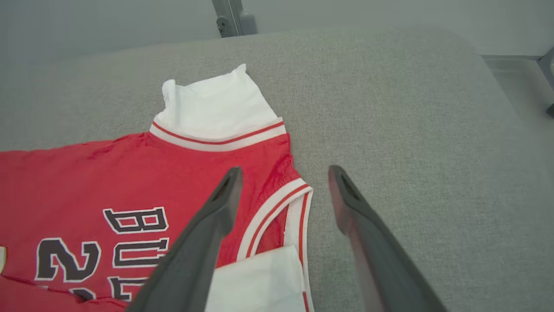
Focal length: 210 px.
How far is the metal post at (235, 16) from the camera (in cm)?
56.8
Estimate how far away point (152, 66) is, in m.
0.325
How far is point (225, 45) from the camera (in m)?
0.337
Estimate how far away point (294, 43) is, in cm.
32.2
